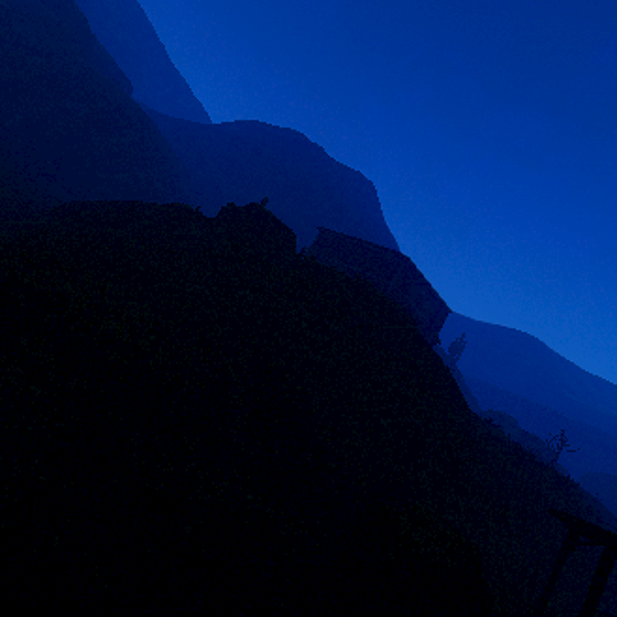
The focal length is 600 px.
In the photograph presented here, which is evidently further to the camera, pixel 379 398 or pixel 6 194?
pixel 6 194

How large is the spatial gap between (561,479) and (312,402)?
1942 cm

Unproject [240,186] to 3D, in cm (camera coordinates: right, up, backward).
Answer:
(-909, 1640, -7783)

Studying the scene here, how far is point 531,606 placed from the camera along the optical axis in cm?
2002

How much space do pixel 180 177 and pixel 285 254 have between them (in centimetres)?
4167

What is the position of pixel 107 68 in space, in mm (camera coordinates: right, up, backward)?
(-24148, 28815, -68091)

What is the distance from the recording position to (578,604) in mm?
27133

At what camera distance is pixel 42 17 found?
183ft

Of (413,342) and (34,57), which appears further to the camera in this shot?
(34,57)

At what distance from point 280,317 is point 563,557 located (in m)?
11.6

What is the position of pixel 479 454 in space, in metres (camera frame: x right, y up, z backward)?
(6.74, -5.62, -25.05)

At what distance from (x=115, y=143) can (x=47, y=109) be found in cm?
678

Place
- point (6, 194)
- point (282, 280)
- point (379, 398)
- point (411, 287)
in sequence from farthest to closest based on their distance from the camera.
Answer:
point (411, 287), point (6, 194), point (282, 280), point (379, 398)

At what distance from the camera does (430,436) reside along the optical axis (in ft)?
76.2

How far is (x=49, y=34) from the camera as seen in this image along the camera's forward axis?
2209 inches

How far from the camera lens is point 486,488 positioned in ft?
81.6

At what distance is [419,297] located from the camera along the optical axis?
45.5 meters

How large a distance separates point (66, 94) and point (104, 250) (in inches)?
1475

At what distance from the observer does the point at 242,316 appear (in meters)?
21.8

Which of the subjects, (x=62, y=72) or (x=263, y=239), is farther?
(x=62, y=72)

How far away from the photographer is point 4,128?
45349 millimetres

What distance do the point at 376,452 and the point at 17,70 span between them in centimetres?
4745

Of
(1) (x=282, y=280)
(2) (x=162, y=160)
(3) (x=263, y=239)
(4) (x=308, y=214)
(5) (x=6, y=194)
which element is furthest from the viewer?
(4) (x=308, y=214)
